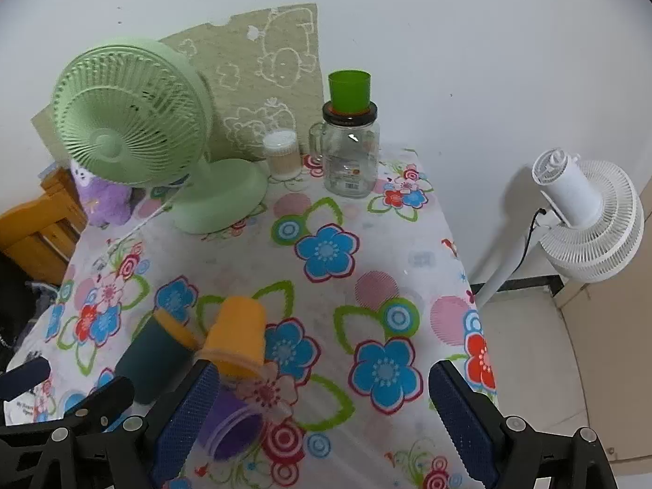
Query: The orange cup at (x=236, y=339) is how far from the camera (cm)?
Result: 26.2
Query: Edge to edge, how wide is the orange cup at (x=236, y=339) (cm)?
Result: 5.9
